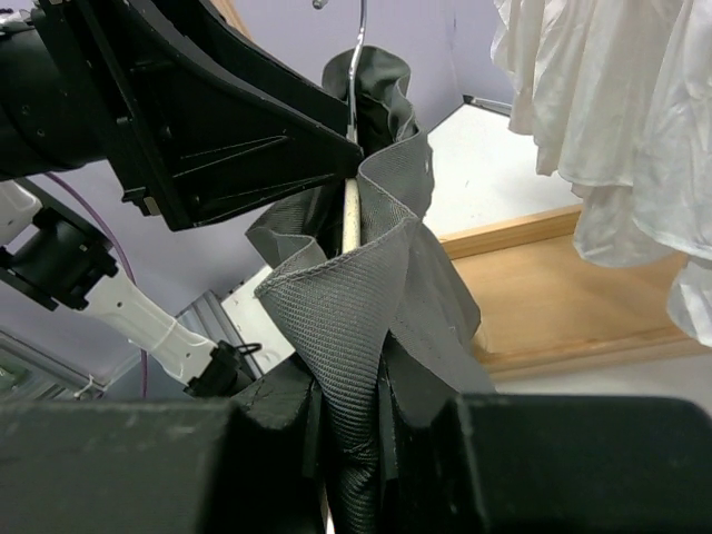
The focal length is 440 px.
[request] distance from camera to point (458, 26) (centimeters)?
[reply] The distance between the lens and point (458, 26) is 92.0 cm.
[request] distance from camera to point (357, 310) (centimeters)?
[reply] The distance between the lens and point (357, 310) is 10.3 cm.
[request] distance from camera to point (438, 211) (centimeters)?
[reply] The distance between the lens and point (438, 211) is 82.3 cm.
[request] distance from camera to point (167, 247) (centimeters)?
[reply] The distance between the lens and point (167, 247) is 83.4 cm.
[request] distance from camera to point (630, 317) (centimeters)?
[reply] The distance between the lens and point (630, 317) is 56.2 cm.
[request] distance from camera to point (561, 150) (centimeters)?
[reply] The distance between the lens and point (561, 150) is 41.0 cm.
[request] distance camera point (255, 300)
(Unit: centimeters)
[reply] Point (255, 300) sits 86.8 cm from the camera.
